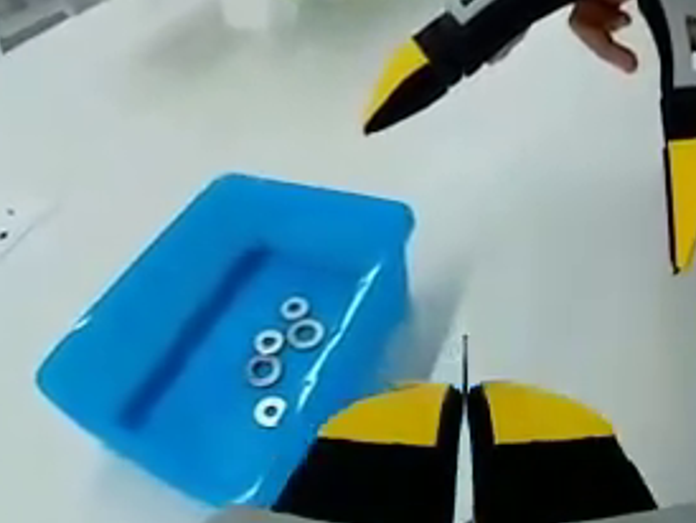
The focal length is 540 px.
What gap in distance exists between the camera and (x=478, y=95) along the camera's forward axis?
0.45 m

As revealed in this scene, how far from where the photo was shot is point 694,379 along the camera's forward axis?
21.3cm

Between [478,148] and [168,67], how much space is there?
1.379ft

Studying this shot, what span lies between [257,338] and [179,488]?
0.11 m

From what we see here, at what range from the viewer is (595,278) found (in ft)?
0.90

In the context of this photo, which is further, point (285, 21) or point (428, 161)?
point (285, 21)

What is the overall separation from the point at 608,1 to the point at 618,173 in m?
0.15

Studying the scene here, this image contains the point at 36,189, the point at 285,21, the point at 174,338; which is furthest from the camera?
the point at 285,21

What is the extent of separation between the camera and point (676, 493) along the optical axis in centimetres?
17.8

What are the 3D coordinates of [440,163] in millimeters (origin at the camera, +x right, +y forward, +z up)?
(67, 379, 70)

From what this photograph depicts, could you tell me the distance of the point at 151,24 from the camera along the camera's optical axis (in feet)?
2.58

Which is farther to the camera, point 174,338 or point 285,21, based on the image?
point 285,21

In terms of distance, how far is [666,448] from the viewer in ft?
0.64

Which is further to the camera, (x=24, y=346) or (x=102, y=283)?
(x=102, y=283)

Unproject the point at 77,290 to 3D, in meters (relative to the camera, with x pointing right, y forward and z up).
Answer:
(-0.182, 0.330, -0.028)

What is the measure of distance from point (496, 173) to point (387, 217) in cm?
13.2

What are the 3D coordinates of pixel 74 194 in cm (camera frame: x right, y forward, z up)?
(-23.7, 41.8, 4.4)

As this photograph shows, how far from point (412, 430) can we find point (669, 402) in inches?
6.96

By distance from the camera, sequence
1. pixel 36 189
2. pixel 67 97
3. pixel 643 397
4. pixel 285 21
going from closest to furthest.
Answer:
pixel 643 397 < pixel 36 189 < pixel 67 97 < pixel 285 21

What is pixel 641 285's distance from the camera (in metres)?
0.26

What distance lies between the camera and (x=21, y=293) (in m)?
0.33

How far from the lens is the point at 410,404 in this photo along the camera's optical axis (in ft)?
0.35

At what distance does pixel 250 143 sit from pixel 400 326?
0.23 metres
